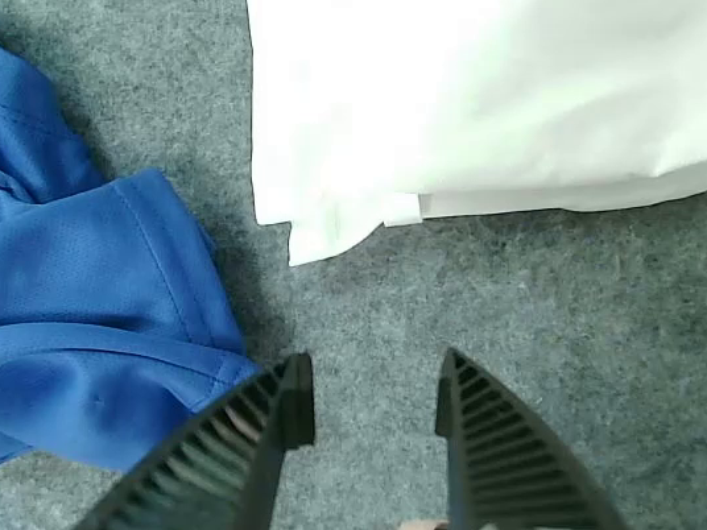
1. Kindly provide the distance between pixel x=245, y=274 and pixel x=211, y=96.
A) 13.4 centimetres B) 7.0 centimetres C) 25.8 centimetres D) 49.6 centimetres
B)
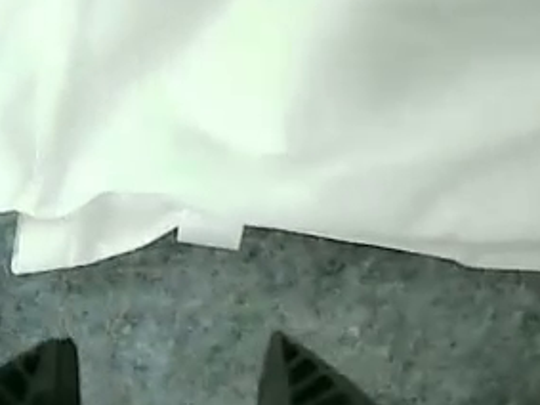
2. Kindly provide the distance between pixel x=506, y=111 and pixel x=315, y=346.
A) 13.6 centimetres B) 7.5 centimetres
B)
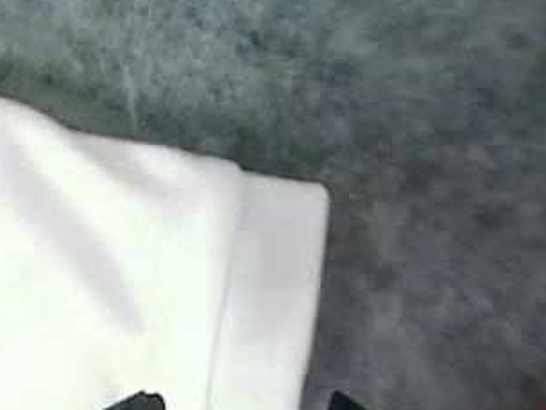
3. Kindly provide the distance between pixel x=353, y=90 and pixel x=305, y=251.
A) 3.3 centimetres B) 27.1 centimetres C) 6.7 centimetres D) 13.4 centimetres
A)
